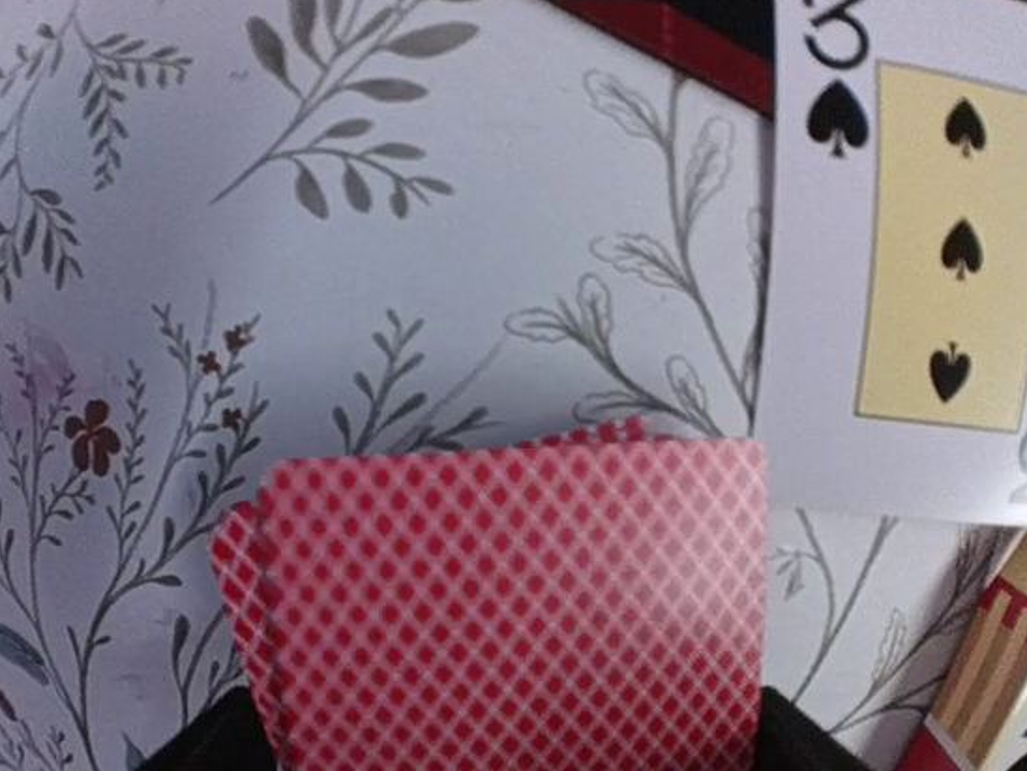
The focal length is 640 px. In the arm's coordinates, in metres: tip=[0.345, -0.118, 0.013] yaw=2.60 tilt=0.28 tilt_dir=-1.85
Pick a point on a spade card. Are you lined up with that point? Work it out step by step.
Spade card: pixel (937, 278)
Spot straight below the gripper: (502, 725)
Offset right in the picture ≈ 0.067 m
Offset up in the picture ≈ 0.071 m
Picture right, in the arm's axes = (cos(yaw), sin(yaw)) = (cos(2.60), sin(2.60)) = (-0.857, 0.516)
Picture up, in the arm's axes = (-sin(yaw), cos(yaw)) = (-0.516, -0.857)
Move = offset right · picture right + offset up · picture up = 0.067 · (-0.857, 0.516) + 0.071 · (-0.516, -0.857) = (-0.094, -0.026) m
New position = tip + move = (0.345, -0.118) + (-0.094, -0.026) = (0.251, -0.144) m
Distance to move = √((-0.094)² + (-0.026)²) = 0.098 m
Lined up (within 0.02 m)? 0.098 ≥ 0.02, so no
